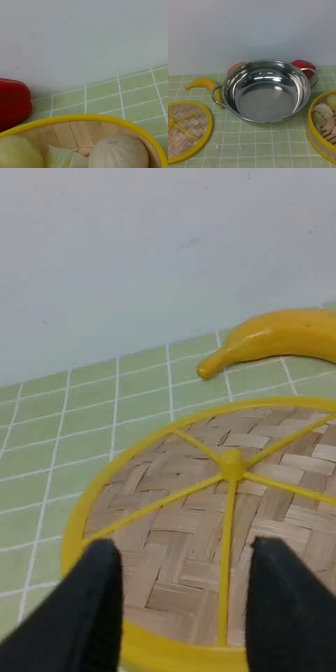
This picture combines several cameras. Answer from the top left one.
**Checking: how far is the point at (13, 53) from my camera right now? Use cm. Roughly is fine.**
59 cm or so.

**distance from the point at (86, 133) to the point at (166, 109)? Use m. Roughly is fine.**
0.12 m or so.

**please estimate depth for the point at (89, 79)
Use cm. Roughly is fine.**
The camera is 61 cm from the point at (89, 79).

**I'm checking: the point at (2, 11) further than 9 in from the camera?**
yes

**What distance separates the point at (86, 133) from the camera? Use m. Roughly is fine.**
0.41 m, roughly.

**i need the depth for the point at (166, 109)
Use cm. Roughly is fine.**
49 cm, roughly.

